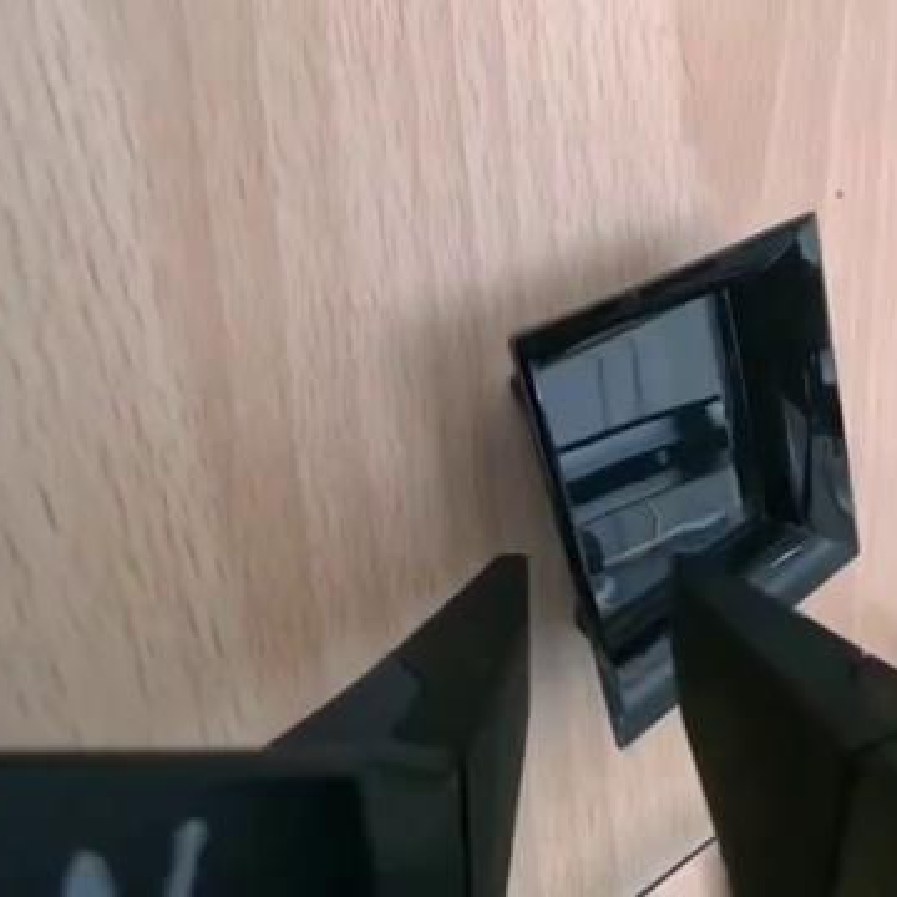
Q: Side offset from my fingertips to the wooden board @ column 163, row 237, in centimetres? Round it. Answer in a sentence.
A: The sideways correction needed to align the end effector with the wooden board @ column 163, row 237 is 5 centimetres left.
